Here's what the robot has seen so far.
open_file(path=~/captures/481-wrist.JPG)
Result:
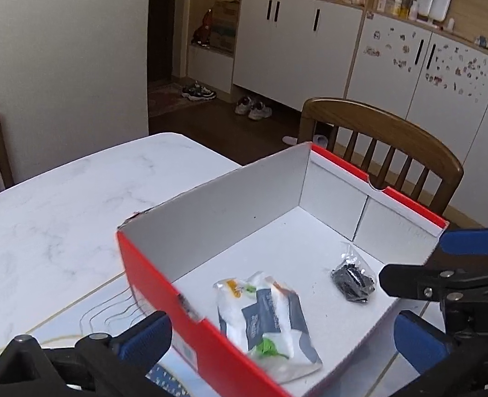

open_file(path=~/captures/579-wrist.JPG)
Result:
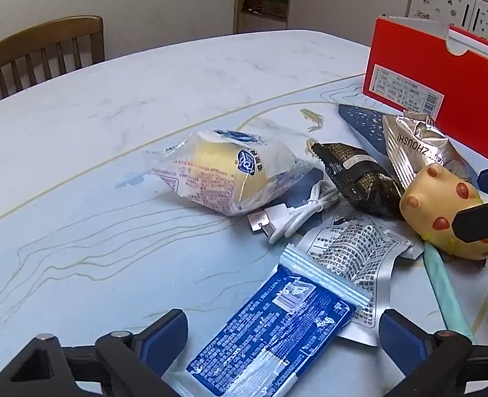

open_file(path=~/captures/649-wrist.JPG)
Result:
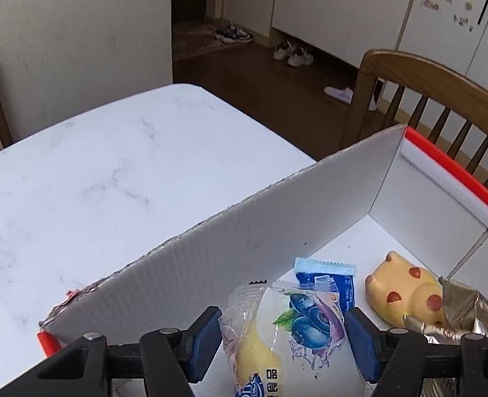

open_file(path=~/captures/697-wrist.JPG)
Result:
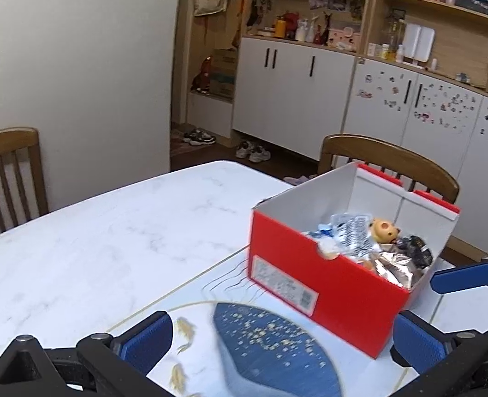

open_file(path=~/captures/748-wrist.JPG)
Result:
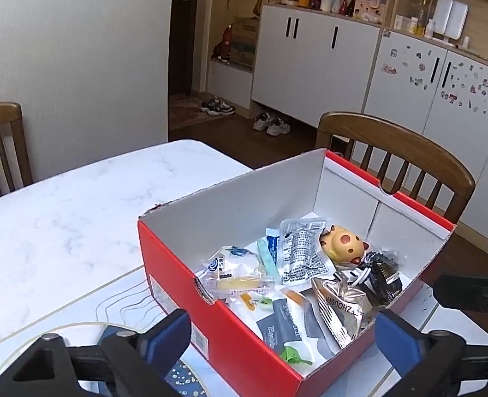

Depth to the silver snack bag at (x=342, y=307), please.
32.8 centimeters

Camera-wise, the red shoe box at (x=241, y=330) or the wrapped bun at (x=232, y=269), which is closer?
the red shoe box

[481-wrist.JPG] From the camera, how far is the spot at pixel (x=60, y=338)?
30.8 centimeters

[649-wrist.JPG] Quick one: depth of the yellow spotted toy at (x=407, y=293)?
21.5 centimeters

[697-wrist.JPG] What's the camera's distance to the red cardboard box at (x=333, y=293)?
36.8 centimeters

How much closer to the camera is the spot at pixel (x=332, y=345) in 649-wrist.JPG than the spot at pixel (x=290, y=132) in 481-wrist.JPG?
233.3 centimeters

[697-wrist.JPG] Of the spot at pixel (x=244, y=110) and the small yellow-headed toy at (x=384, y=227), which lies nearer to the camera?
the small yellow-headed toy at (x=384, y=227)

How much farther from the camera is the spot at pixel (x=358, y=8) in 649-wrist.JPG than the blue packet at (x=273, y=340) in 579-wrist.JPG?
156.4 centimeters

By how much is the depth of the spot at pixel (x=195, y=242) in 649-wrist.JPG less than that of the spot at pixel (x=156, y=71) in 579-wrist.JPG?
29.5 centimeters

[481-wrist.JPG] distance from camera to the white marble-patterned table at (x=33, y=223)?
44.3 centimeters

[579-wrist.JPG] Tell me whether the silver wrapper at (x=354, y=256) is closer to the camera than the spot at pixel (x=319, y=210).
yes

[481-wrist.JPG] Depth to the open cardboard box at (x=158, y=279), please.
25.5 centimeters

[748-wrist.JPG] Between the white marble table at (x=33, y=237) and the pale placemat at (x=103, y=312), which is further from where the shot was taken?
the white marble table

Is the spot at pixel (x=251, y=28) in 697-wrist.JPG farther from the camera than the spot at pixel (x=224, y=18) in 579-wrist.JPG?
yes

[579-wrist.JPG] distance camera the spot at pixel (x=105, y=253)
20.5 centimeters

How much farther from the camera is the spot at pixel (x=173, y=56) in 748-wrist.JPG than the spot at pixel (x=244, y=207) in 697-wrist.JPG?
231.7 centimeters

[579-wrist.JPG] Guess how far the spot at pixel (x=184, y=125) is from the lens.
33.5 centimeters

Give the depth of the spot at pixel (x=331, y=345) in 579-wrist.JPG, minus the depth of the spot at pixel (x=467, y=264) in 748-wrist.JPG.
-138.9 centimeters

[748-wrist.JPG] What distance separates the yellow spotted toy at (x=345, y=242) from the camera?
39.3 centimeters

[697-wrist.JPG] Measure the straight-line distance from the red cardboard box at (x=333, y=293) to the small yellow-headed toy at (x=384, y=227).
20.6 centimeters

